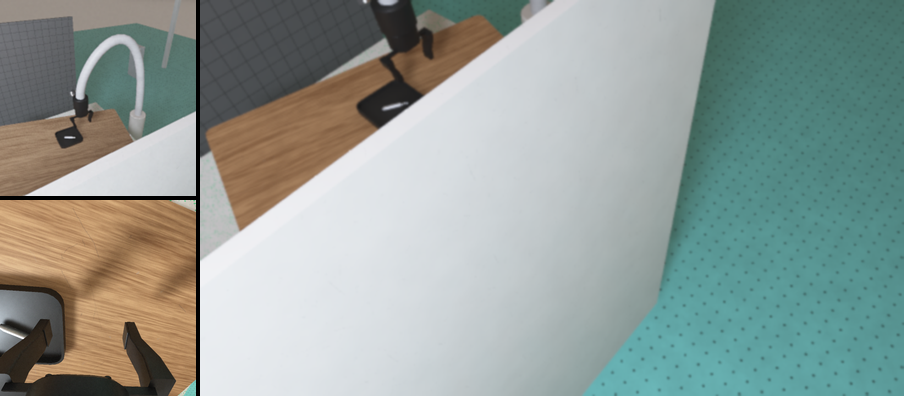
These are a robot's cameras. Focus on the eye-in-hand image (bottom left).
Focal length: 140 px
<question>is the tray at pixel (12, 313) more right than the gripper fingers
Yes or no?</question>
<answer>no</answer>
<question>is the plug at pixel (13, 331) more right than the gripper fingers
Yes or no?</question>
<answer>no</answer>
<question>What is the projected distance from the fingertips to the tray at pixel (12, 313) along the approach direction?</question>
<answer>approx. 2.6 centimetres</answer>
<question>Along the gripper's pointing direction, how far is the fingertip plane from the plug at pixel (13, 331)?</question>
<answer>approx. 1.8 centimetres</answer>
